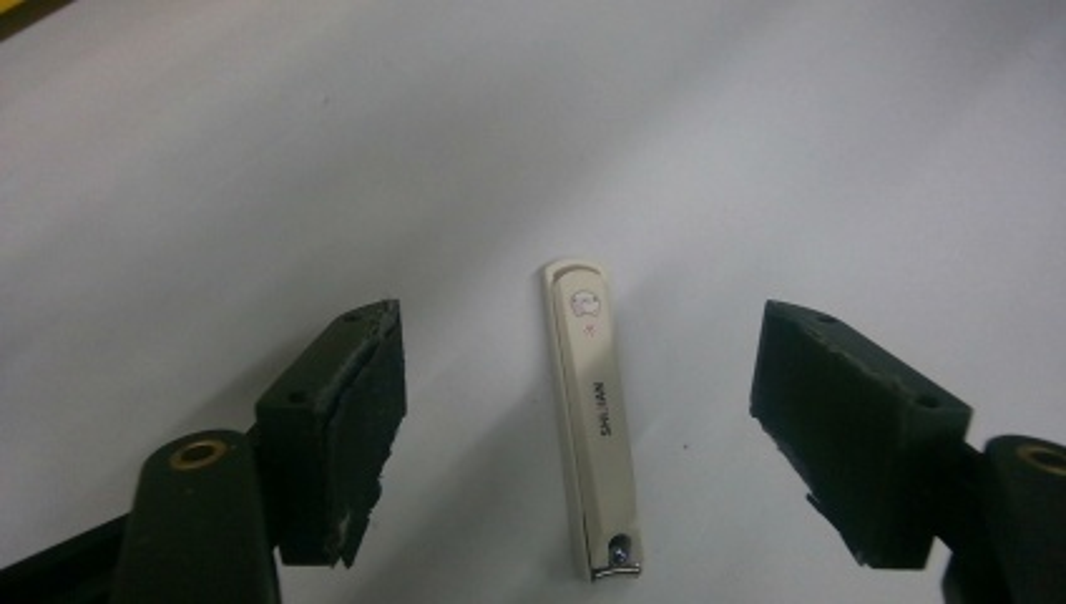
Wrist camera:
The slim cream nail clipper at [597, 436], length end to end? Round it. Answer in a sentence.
The overall length of the slim cream nail clipper at [597, 436] works out to 7 centimeters.
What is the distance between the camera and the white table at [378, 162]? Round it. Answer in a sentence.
The white table at [378, 162] sits 14 centimeters from the camera.
